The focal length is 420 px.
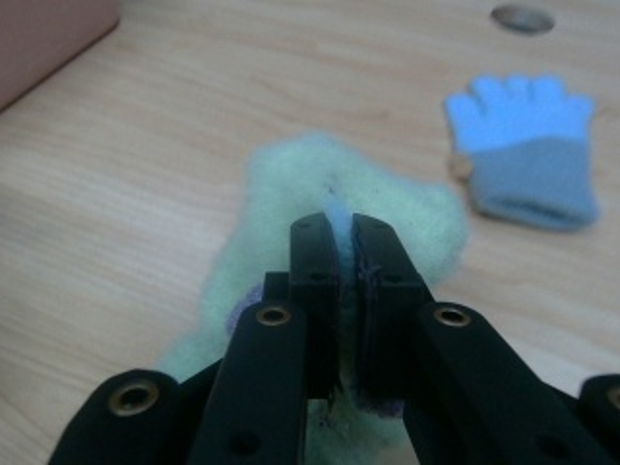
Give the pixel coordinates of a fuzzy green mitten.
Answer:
[341, 183]

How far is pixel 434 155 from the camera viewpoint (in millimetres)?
247

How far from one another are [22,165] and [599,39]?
0.41 meters

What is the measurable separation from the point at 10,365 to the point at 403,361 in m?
0.17

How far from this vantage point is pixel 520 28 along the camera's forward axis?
33.8 centimetres

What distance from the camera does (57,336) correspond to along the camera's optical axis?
0.18 metres

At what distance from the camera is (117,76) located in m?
0.29

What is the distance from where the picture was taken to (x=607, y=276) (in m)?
0.20

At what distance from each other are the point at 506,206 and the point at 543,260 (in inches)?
1.23

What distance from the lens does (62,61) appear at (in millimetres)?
293

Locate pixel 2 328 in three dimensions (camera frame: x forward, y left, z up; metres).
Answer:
(0.177, 0.134, -0.042)

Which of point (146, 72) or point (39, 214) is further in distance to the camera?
point (146, 72)

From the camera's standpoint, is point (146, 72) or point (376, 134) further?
point (146, 72)

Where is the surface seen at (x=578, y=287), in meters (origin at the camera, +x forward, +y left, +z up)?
(0.197, -0.124, -0.026)

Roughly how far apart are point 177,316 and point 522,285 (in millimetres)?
158

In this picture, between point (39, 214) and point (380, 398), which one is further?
point (39, 214)

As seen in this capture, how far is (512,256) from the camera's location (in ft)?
0.68

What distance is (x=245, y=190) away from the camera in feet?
0.75
